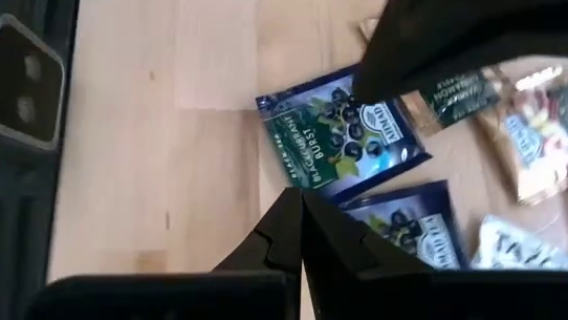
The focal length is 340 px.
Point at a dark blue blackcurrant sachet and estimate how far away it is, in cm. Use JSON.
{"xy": [346, 143], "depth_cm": 17.5}
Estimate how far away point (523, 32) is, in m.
0.097
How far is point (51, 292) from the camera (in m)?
0.034
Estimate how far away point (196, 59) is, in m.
0.178
